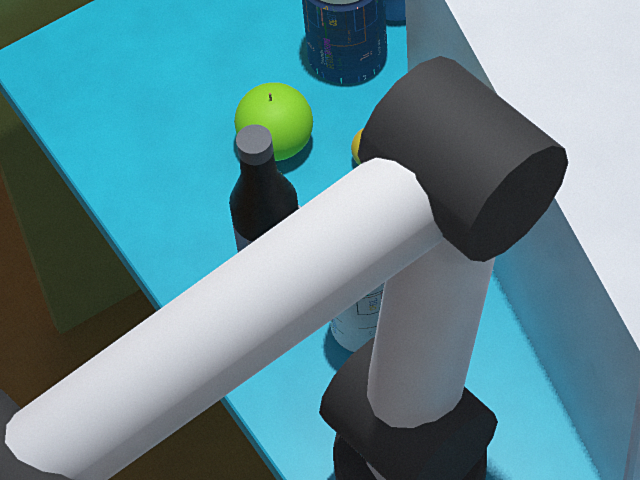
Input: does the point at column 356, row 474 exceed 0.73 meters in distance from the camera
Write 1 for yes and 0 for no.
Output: 1
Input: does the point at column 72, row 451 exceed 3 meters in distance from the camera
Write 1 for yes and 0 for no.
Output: 0
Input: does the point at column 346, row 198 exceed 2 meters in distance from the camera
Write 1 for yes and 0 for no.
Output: 0
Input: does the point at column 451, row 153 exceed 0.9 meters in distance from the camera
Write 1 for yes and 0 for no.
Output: 1
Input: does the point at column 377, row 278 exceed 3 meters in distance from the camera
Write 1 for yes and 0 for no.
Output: 0
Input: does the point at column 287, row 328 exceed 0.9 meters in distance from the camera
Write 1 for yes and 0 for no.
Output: 1
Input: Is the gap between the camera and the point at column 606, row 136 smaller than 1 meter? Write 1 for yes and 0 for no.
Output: 0
